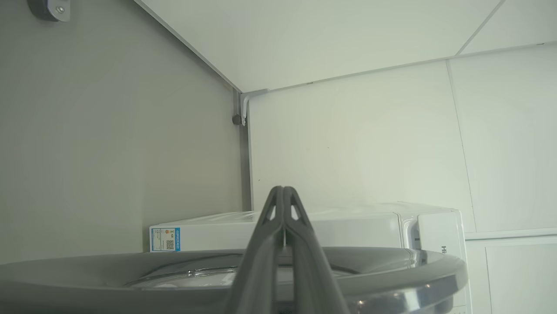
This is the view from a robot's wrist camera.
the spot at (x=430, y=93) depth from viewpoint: 33.6 inches
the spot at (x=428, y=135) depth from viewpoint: 33.1 inches
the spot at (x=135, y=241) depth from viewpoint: 21.3 inches
